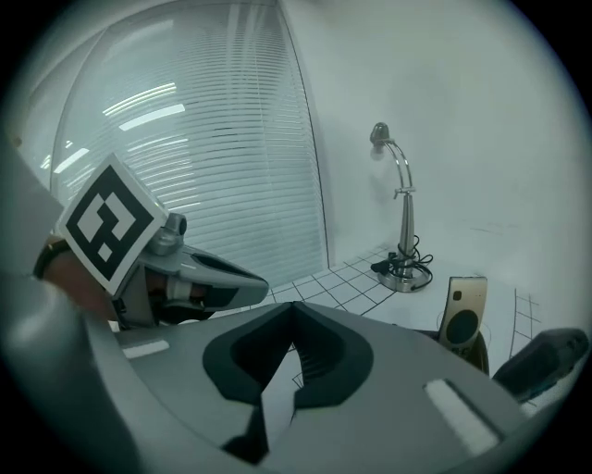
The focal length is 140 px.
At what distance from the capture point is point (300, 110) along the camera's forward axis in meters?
0.39

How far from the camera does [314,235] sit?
1.563 ft

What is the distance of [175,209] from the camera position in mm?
312

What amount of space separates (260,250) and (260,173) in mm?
233

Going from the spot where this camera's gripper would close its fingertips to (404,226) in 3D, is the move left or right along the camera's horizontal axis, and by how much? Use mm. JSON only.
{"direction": "right", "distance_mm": 288}

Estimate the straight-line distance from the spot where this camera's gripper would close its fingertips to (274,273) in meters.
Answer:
0.35

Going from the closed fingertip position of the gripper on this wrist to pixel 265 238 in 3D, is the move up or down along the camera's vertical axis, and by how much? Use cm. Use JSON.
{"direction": "up", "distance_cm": 4.1}

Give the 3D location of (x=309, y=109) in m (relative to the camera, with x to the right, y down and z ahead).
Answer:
(0.048, -0.419, 0.377)

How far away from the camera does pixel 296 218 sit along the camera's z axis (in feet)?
1.48

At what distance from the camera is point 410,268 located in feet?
1.04

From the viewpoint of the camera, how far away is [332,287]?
0.38 m

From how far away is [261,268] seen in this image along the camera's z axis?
428 mm

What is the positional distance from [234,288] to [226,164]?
369 millimetres

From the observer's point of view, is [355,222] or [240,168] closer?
[240,168]

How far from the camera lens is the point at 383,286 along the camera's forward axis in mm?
331

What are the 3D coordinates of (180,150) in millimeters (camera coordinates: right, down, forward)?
(-318, -234, 289)

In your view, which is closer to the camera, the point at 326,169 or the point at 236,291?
the point at 236,291

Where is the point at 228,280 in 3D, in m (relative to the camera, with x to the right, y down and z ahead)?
(-0.058, 0.040, 0.110)

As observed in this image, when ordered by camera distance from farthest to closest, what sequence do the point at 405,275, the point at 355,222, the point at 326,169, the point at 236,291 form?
the point at 355,222 → the point at 326,169 → the point at 405,275 → the point at 236,291

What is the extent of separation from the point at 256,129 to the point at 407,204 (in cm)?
47.3

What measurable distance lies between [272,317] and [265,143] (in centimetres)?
45.2

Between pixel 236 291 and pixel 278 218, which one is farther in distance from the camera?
pixel 278 218

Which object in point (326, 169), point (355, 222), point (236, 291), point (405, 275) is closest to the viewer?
point (236, 291)

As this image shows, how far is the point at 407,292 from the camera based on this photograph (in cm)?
28.2

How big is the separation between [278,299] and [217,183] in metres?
0.36

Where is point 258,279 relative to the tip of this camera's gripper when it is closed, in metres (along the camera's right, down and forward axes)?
(-0.035, -0.002, 0.047)

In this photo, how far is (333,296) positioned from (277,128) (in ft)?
1.72
